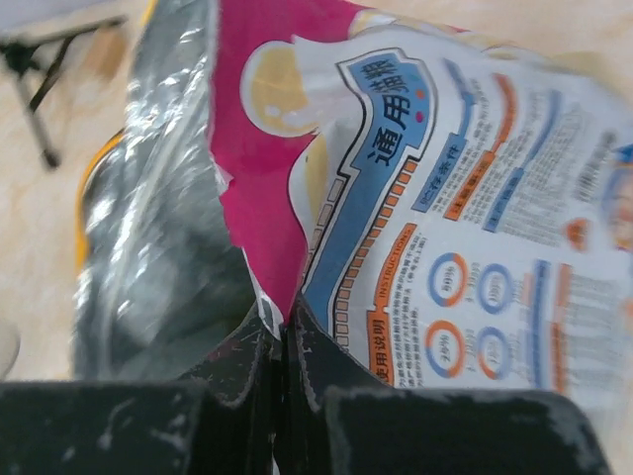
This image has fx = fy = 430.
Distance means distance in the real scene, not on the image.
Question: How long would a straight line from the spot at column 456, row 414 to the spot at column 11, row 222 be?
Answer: Between the spot at column 456, row 414 and the spot at column 11, row 222, the distance is 602 mm.

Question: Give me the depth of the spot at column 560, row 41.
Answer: Along the camera's viewing axis, the spot at column 560, row 41 is 385 mm out.

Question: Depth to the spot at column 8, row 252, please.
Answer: The estimated depth of the spot at column 8, row 252 from the camera is 494 mm.

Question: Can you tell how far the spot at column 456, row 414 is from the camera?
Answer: The spot at column 456, row 414 sits 33 mm from the camera.

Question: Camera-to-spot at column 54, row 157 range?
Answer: In this image, the depth of the spot at column 54, row 157 is roughly 487 mm.

